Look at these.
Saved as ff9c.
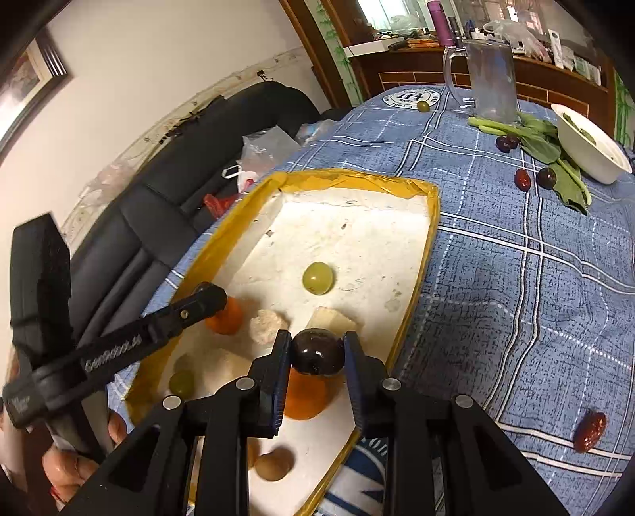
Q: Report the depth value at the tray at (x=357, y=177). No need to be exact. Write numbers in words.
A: Twenty-two centimetres
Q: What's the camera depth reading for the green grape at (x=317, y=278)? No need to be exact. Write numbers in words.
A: Nineteen centimetres
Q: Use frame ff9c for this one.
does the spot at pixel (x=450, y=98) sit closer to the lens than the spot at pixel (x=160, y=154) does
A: Yes
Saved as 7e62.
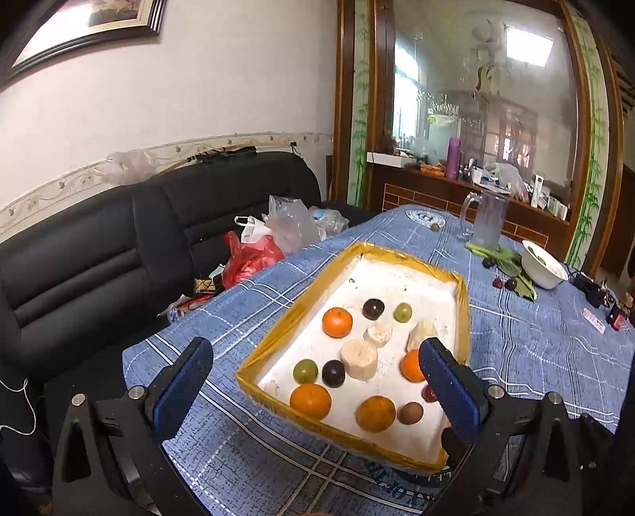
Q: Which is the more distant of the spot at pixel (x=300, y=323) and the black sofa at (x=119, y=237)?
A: The black sofa at (x=119, y=237)
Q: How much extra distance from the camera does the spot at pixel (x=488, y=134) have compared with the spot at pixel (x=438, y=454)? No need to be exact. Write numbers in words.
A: Seventy-eight centimetres
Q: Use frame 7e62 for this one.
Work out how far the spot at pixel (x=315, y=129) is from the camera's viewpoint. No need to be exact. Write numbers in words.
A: One hundred fifty-seven centimetres
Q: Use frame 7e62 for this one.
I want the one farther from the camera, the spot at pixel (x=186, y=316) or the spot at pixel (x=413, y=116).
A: The spot at pixel (x=413, y=116)
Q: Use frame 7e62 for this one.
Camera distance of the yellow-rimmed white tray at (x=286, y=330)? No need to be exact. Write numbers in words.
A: Twenty-five centimetres
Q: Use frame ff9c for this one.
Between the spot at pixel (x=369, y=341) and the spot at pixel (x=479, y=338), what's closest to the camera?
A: The spot at pixel (x=479, y=338)
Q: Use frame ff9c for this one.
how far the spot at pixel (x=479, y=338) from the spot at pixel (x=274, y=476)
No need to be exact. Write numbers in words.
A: Fifteen centimetres
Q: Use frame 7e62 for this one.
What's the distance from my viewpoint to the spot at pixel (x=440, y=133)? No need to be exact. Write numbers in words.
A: One hundred fourteen centimetres
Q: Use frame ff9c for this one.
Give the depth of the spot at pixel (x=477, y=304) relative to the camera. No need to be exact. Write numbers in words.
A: Fourteen centimetres
